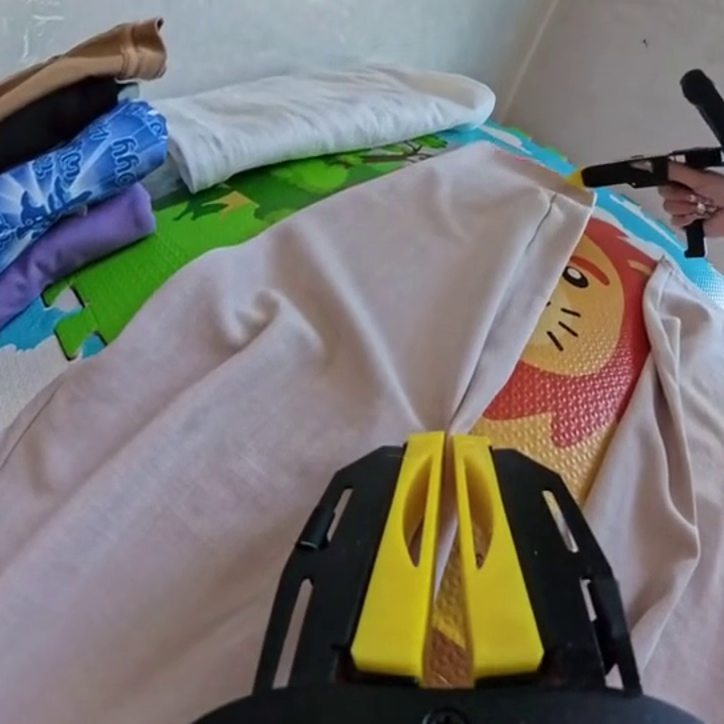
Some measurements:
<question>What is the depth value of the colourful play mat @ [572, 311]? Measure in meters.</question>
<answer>0.305</answer>
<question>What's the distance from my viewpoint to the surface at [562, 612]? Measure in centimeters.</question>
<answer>5.3</answer>
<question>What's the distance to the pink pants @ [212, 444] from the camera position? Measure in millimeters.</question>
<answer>205</answer>
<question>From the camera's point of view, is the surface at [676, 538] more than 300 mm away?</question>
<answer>no</answer>
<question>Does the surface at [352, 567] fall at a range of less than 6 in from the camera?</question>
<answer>yes</answer>
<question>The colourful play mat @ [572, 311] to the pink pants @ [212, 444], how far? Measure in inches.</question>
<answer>12.0</answer>
